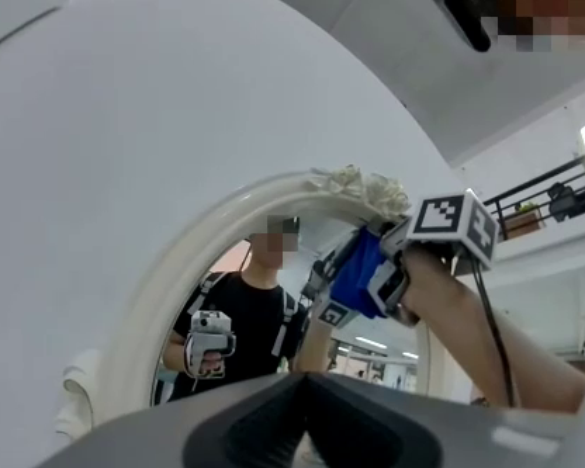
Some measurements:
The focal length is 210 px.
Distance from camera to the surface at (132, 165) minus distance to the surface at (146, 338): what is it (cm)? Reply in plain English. The surface at (132, 165) is 5.8 cm farther back.
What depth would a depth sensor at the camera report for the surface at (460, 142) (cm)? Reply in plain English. Somewhere near 321.1 cm.
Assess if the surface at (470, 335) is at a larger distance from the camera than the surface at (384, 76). no
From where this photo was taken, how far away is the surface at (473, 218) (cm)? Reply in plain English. It's 17.8 cm away.
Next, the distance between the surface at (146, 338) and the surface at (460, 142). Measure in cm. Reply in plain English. approx 479.0 cm
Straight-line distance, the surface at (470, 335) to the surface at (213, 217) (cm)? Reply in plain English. roughly 30.3 cm
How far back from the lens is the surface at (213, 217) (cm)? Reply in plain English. It's 23.5 cm away.
